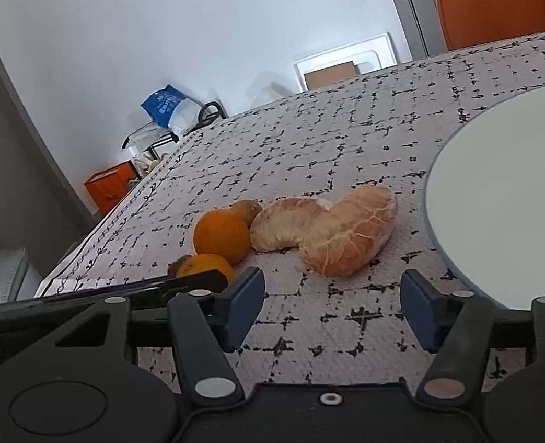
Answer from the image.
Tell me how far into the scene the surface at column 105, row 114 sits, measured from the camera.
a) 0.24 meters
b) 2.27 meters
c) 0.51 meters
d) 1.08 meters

b

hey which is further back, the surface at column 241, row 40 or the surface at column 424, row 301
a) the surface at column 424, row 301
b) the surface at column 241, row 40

b

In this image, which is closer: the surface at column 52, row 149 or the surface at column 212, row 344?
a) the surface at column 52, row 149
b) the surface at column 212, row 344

b

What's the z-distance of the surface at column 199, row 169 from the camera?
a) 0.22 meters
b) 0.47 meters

b

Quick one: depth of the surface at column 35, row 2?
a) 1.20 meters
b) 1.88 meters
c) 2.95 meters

b

